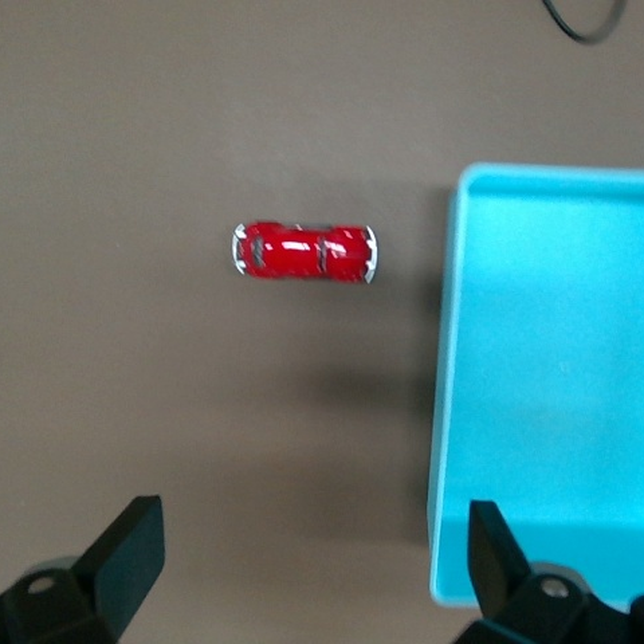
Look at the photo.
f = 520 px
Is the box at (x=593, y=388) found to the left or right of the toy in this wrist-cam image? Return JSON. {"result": "right"}
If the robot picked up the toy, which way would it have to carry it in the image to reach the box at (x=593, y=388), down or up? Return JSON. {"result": "down"}
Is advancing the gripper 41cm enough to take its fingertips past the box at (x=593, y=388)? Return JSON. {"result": true}
